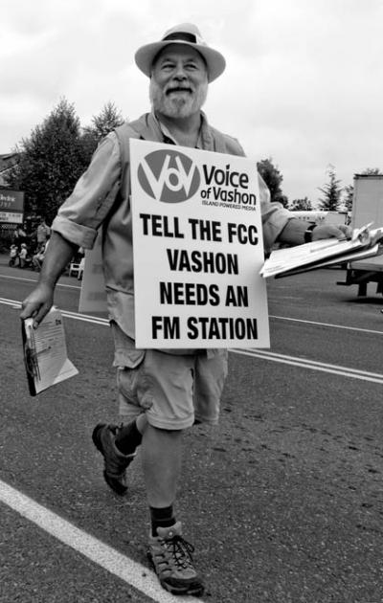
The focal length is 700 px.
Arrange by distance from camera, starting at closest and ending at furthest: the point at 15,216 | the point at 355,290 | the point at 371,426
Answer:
the point at 371,426 < the point at 355,290 < the point at 15,216

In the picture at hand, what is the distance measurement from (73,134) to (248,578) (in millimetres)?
48703

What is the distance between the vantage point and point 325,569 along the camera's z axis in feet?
8.82

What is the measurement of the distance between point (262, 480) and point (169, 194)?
1679 mm

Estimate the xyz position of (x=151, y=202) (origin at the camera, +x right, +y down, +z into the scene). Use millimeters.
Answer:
(-149, -371, 2627)

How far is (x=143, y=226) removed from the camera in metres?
2.60

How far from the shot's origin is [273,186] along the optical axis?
242 ft

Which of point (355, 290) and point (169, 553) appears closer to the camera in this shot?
point (169, 553)

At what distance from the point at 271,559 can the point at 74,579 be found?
765 mm

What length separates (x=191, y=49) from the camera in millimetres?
2740

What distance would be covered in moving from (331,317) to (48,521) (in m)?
9.30

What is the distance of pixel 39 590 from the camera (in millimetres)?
2436

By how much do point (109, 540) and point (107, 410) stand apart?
2082mm

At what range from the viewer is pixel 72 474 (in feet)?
11.7

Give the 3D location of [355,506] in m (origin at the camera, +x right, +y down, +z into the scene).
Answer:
(0.78, 0.98, 3.33)

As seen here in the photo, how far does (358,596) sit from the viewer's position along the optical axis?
2.49 metres

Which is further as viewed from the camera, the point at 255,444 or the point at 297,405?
the point at 297,405

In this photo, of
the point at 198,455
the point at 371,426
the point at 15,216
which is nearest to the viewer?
the point at 198,455

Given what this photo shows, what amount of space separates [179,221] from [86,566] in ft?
4.37

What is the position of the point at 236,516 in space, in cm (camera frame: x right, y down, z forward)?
(20, 96, 312)

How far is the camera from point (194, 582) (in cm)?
247

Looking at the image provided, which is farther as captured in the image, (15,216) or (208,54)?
(15,216)

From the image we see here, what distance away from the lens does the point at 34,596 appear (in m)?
2.39
